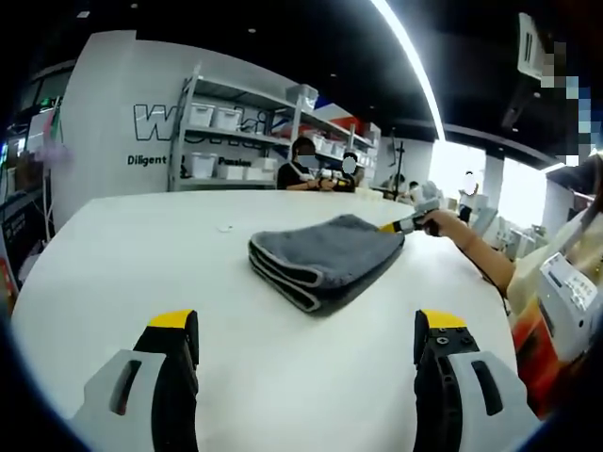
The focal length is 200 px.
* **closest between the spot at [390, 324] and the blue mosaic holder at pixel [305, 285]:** no blue mosaic holder visible
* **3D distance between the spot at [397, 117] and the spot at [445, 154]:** 6.6 feet
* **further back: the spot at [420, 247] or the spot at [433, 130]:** the spot at [433, 130]
